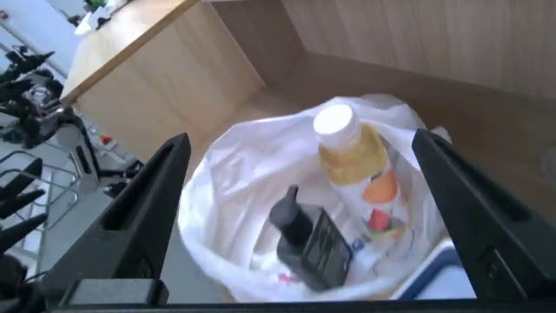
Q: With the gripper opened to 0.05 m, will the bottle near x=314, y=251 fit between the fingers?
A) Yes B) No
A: B) No
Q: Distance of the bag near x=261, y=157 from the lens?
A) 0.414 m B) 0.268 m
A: A) 0.414 m
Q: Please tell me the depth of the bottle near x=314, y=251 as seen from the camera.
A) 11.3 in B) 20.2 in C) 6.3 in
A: A) 11.3 in
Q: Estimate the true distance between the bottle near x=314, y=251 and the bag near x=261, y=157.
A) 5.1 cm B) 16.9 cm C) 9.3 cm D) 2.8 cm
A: B) 16.9 cm
